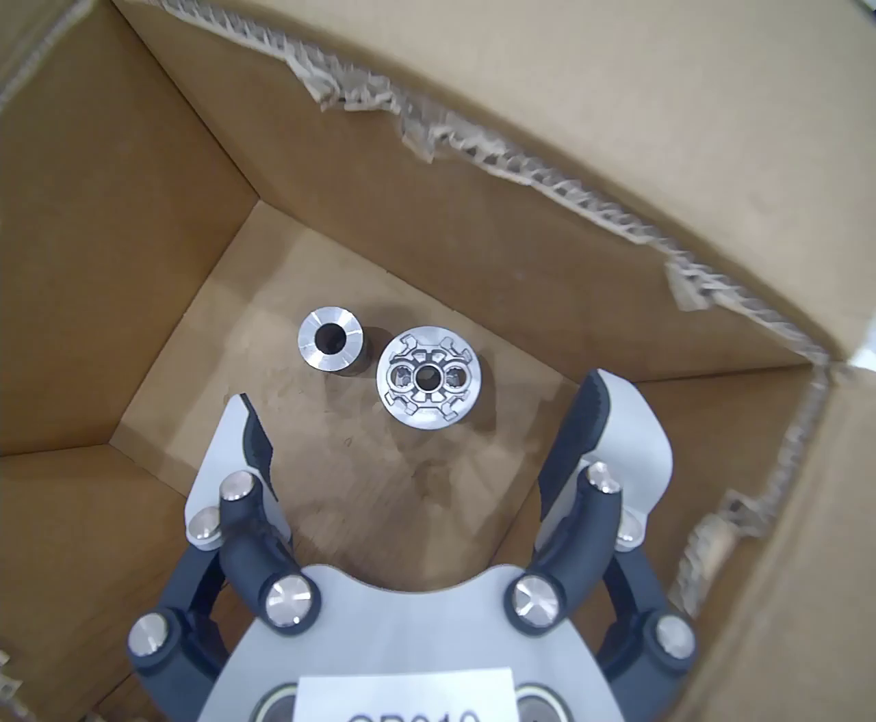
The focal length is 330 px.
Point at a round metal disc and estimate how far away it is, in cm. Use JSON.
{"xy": [330, 334], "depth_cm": 20.3}
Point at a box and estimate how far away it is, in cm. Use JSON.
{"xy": [640, 191], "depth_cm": 9.4}
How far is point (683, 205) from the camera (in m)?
0.094
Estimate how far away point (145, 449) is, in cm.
23.8
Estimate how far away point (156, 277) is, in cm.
20.8
